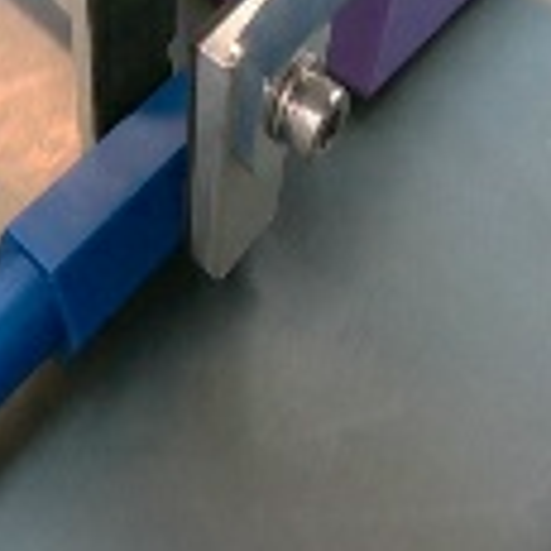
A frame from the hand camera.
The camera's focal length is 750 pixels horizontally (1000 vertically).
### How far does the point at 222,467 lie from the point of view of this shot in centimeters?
13 centimetres

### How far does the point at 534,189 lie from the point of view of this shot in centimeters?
18 centimetres

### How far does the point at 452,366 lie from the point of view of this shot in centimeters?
15 centimetres

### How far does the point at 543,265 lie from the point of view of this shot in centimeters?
17 centimetres

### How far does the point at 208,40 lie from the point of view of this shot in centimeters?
12 centimetres

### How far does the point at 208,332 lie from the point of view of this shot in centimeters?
15 centimetres

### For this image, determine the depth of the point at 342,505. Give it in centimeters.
13 centimetres

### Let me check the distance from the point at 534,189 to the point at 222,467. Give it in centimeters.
9 centimetres

